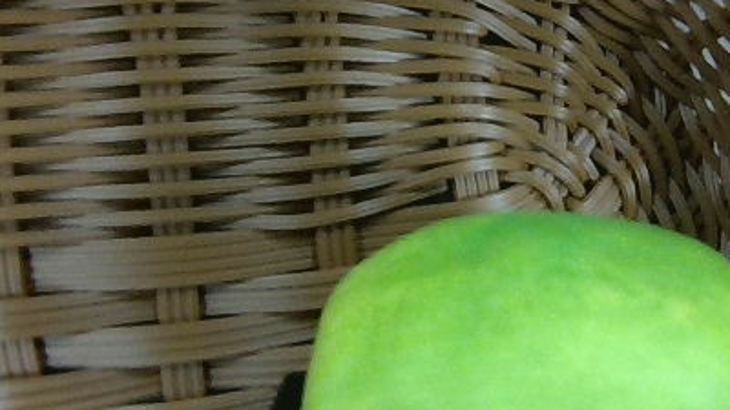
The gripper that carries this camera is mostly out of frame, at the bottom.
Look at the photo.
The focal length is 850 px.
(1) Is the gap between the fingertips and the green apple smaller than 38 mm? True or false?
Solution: False.
